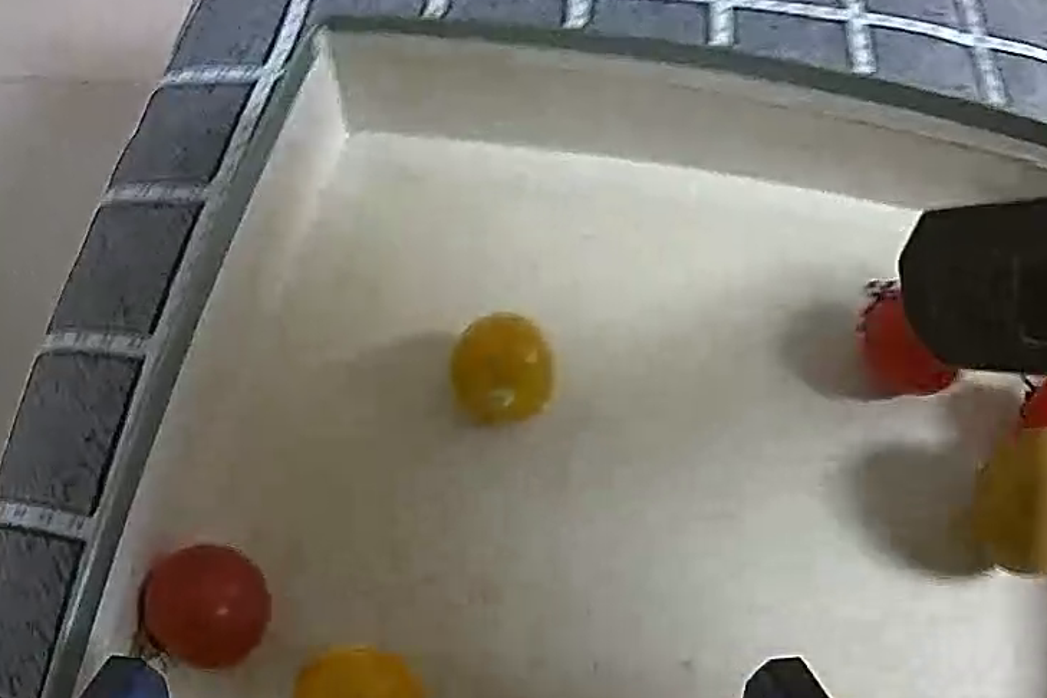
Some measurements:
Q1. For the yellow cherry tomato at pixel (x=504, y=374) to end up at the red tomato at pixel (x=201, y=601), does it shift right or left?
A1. left

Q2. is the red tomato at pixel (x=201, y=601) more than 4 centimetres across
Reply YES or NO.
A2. NO

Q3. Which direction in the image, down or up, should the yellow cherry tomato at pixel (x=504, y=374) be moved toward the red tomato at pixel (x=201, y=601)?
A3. down

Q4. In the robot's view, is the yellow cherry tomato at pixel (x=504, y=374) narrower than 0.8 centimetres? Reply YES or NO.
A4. NO

